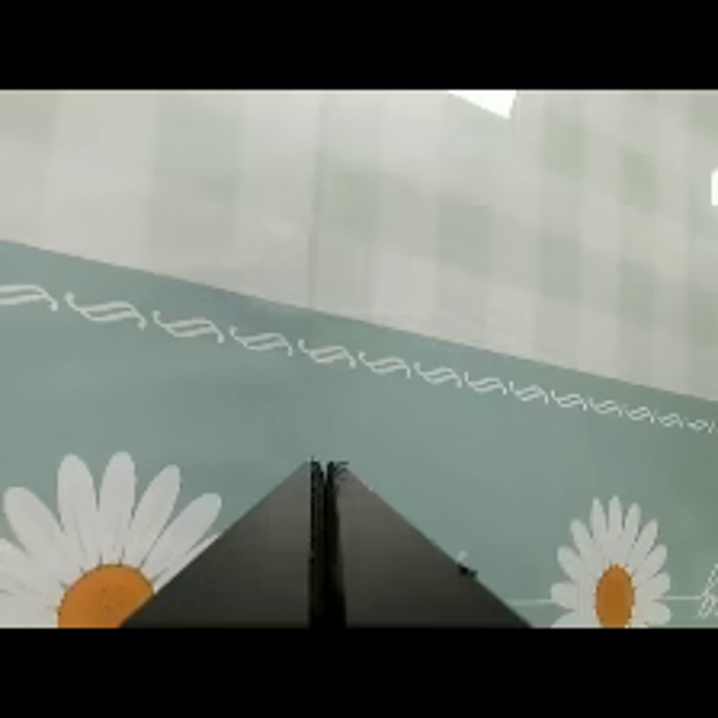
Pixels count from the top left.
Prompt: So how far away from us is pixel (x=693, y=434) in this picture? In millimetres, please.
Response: It's roughly 538 mm from the lens.

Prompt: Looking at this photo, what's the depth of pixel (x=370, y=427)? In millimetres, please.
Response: It's about 374 mm away.

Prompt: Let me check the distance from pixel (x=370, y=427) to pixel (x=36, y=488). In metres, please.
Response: I get 0.157 m.

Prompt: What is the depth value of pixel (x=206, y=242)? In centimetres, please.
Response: It's roughly 32.9 cm from the lens.

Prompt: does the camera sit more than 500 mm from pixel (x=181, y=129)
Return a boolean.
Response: False

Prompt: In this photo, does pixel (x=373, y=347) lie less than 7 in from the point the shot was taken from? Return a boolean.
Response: False

